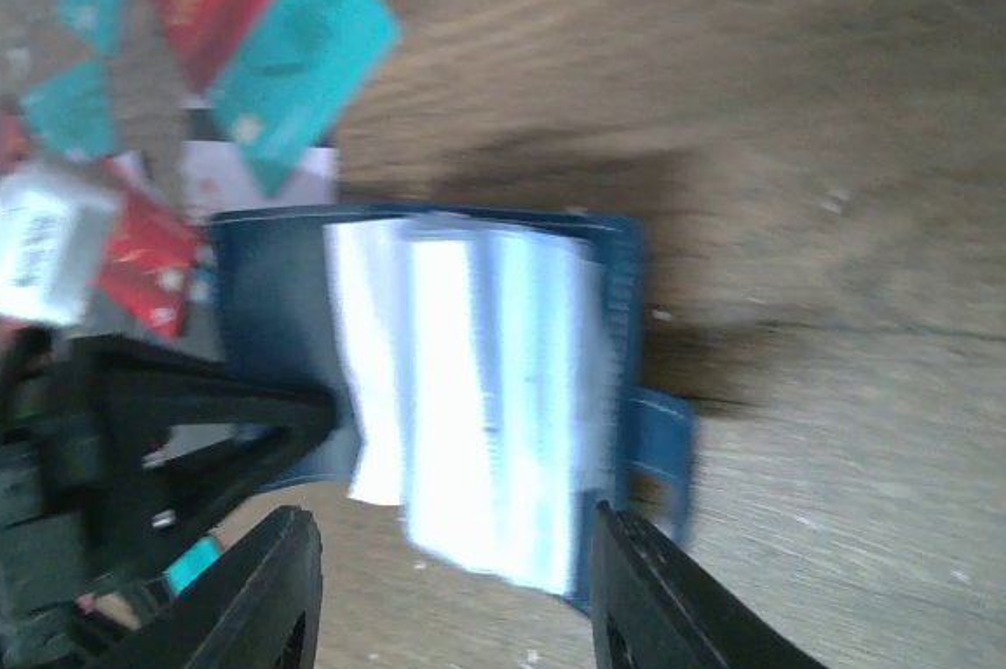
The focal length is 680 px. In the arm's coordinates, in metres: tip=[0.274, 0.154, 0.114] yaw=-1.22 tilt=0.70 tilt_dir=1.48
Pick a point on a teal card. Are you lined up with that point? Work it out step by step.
Teal card: pixel (314, 47)
Going straight down, the gripper lands at: (673, 401)
Error right in the picture ≈ -0.129 m
Error up in the picture ≈ 0.098 m
Picture right, in the arm's axes = (cos(yaw), sin(yaw)) = (cos(-1.22), sin(-1.22)) = (0.344, -0.939)
Picture up, in the arm's axes = (-sin(yaw), cos(yaw)) = (0.939, 0.344)
Move = error right * picture right + error up * picture up = -0.129 * (0.344, -0.939) + 0.098 * (0.939, 0.344) = (0.048, 0.155) m
New position = tip + move = (0.274, 0.154) + (0.048, 0.155) = (0.322, 0.309) m
Distance to move = sqrt(0.048^2 + 0.155^2) = 0.162 m
Lined up (within 0.02 m)? 0.162 >= 0.02, so no
